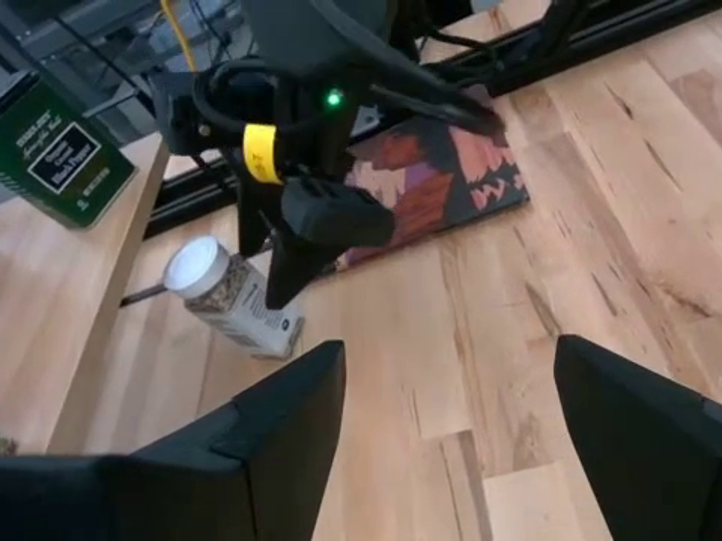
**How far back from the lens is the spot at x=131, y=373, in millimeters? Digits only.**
470

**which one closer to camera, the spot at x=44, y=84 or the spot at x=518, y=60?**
spot at x=44, y=84

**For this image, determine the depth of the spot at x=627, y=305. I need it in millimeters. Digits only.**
291

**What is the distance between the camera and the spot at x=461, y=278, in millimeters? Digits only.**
363

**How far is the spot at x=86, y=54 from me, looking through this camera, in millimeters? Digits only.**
2299

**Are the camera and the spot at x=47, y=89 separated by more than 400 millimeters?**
nope

